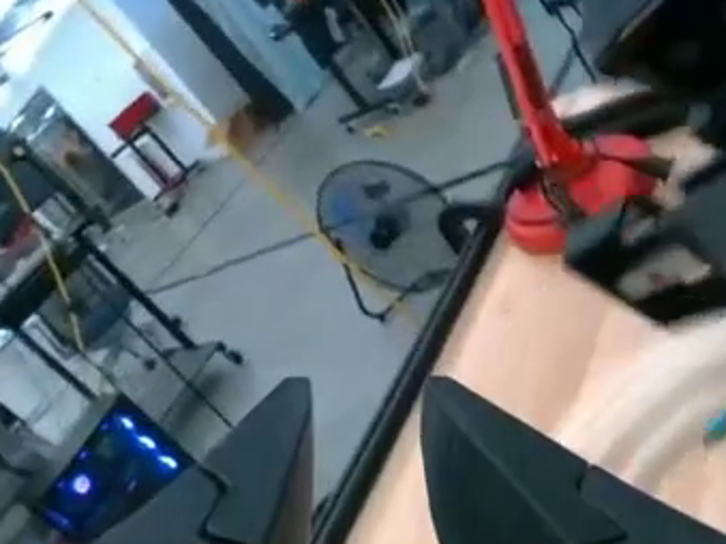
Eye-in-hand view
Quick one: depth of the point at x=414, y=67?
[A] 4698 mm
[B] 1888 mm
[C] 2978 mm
A
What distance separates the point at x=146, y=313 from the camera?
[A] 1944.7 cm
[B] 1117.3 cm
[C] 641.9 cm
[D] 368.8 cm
D
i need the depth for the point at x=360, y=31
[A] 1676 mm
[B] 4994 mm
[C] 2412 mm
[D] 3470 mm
B
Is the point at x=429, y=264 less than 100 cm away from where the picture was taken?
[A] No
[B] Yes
A
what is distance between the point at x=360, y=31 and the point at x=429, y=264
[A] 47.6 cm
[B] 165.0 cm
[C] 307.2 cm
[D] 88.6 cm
C
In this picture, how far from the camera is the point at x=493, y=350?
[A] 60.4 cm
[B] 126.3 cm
A
